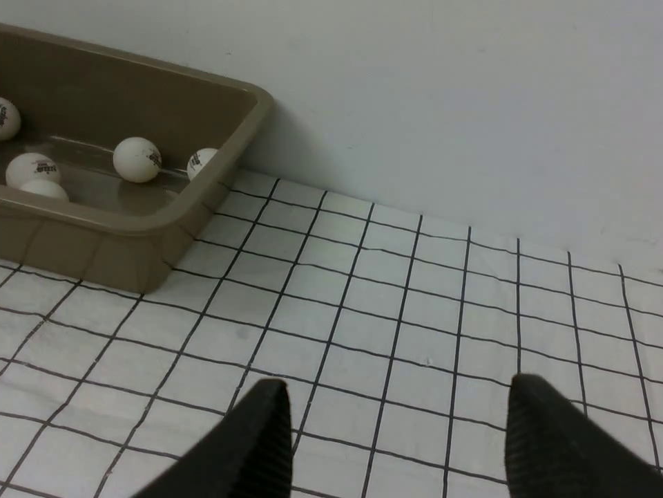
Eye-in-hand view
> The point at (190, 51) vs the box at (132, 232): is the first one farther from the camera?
Yes.
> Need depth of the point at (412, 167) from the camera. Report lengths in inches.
Estimated at 22.6 inches.
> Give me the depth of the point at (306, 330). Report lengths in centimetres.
Somewhere near 46.8 centimetres.
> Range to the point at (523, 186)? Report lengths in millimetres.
Somewhere near 555 millimetres.
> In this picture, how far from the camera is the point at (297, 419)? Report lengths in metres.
I'd say 0.407 metres.
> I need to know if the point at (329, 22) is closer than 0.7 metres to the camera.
Yes.
